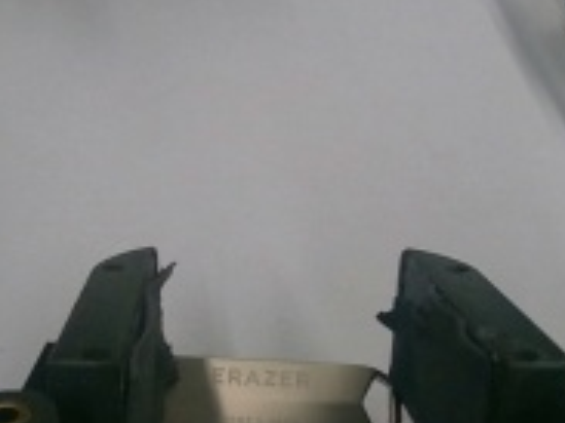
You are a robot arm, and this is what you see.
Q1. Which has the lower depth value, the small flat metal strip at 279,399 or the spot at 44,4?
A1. small flat metal strip at 279,399

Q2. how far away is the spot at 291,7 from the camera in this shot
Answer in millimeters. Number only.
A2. 189

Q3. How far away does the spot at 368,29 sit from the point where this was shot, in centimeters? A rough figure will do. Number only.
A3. 19

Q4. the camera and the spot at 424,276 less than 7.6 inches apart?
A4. Yes.

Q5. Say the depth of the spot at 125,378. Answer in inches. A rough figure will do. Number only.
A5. 3

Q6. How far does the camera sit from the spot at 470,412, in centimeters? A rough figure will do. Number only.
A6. 7

